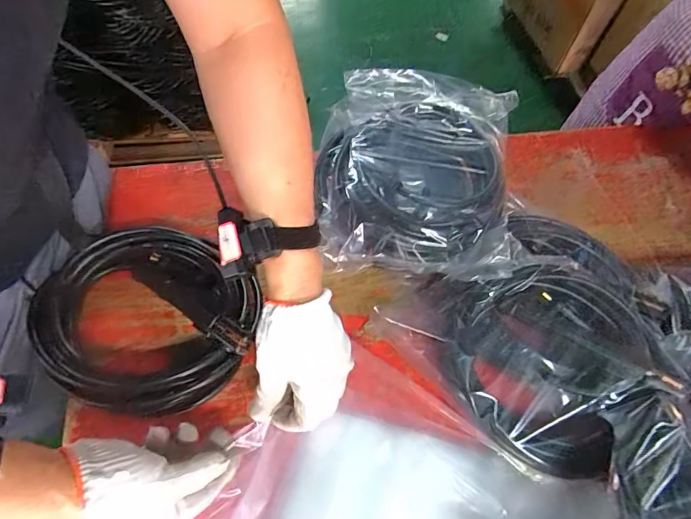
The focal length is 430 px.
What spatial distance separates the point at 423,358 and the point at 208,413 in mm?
259

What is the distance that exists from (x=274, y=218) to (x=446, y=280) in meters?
0.249

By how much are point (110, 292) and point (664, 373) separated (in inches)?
25.27

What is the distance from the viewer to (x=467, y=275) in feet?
1.707

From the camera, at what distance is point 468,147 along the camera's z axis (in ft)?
1.964

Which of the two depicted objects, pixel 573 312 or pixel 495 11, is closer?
pixel 573 312

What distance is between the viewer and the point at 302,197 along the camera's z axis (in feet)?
1.332

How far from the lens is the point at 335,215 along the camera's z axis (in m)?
0.557

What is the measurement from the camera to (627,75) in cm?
75.6

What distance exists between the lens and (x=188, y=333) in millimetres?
539

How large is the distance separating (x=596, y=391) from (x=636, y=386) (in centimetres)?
4.4

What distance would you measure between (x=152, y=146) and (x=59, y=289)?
0.715 ft

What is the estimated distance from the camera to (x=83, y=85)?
20.77 inches

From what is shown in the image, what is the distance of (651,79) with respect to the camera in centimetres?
72.2

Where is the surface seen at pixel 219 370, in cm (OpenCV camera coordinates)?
(-13.8, 12.2, 47.2)

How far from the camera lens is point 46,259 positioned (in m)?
0.491

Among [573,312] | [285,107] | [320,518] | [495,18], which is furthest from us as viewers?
[495,18]

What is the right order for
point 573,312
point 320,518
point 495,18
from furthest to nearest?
point 495,18
point 573,312
point 320,518

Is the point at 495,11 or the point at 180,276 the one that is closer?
the point at 180,276

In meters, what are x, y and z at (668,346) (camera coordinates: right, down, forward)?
(0.372, 0.100, 0.498)

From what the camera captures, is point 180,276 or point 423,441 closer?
point 423,441

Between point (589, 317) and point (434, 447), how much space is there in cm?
23.5

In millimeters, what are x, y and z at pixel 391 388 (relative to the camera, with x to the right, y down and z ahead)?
(55, 157, 524)
